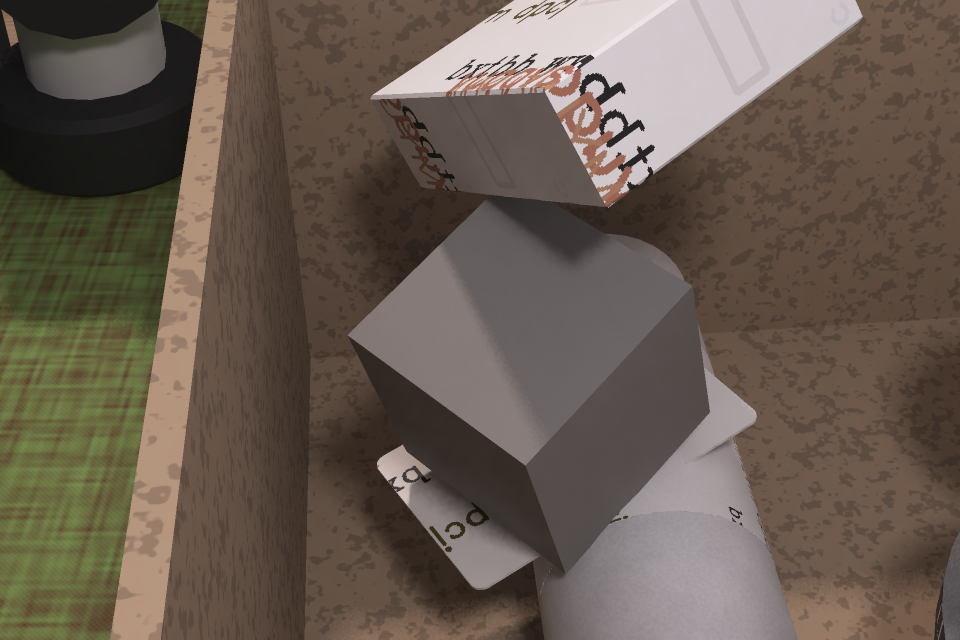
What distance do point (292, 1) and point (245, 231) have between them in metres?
0.117

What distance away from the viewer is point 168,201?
1.838ft

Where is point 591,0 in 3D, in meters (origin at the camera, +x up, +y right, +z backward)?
(0.072, 0.025, -0.321)

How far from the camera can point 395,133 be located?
358 millimetres

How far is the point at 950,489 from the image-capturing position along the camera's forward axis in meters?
0.427

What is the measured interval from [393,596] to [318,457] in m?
0.062

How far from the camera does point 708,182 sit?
447mm

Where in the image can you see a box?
(593, 90)

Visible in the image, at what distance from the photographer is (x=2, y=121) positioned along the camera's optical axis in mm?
550

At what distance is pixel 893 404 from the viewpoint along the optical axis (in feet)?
1.499

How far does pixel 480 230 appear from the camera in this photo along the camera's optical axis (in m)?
0.330

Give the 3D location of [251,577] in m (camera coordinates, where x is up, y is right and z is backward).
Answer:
(-0.050, -0.044, -0.277)

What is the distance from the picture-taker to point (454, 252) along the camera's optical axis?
328 mm

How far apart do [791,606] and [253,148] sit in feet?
0.633

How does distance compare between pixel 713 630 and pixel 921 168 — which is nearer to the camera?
pixel 713 630

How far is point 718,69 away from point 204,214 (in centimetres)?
10.9

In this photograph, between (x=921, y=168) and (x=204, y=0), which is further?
(x=204, y=0)

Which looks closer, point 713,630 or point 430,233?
point 713,630
